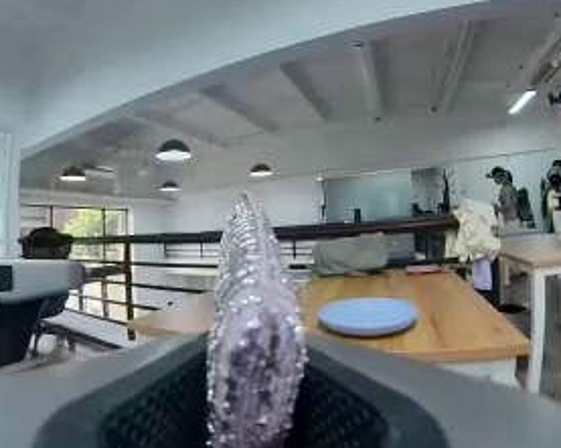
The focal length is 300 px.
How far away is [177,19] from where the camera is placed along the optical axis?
2.089 meters

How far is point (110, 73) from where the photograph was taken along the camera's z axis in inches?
93.04

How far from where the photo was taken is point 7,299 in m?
0.165

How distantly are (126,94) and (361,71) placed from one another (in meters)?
3.888

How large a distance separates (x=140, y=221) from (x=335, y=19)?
6.094 m

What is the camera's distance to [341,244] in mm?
1466

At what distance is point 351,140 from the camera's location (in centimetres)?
641.0

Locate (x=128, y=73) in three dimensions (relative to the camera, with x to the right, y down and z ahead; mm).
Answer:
(-1327, -1303, 2273)

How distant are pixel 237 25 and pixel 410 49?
3285mm

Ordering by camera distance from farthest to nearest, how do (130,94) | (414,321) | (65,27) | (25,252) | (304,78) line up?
(304,78), (65,27), (130,94), (25,252), (414,321)

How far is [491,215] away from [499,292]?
40.2 centimetres

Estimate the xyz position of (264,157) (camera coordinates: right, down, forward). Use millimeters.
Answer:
(-362, -1530, 6877)

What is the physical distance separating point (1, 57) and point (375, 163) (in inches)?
262.20

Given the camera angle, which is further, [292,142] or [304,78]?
[292,142]

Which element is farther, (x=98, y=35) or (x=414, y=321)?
(x=98, y=35)

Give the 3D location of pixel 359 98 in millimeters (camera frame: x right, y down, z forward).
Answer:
(1565, -2383, 5531)

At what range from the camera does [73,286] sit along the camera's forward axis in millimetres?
211

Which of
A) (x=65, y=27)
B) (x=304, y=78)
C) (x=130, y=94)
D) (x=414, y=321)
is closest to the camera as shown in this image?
(x=414, y=321)

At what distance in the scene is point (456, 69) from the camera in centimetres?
425.5

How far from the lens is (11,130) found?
2781 mm

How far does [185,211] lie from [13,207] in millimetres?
4153

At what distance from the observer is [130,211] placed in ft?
20.770
